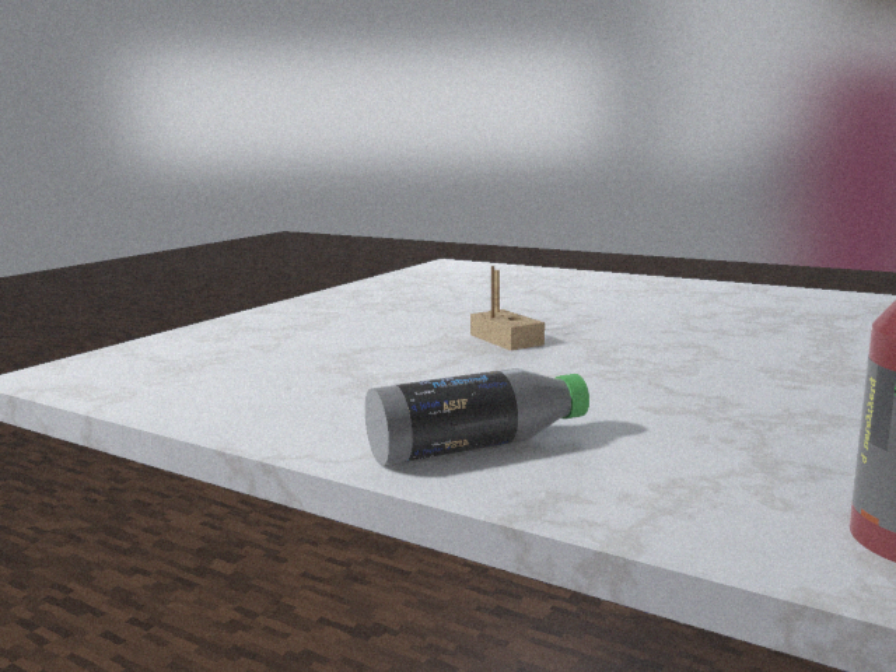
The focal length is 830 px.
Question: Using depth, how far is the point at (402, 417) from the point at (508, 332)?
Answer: 294 mm.

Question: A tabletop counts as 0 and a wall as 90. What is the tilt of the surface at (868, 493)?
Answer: 90 degrees.

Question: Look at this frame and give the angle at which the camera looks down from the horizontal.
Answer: 14 degrees.

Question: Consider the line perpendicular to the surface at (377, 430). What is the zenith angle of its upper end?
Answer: 90 degrees.

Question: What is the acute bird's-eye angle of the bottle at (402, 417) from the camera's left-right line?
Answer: 23 degrees.

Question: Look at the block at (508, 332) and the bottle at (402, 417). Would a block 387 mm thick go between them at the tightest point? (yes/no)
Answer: No.

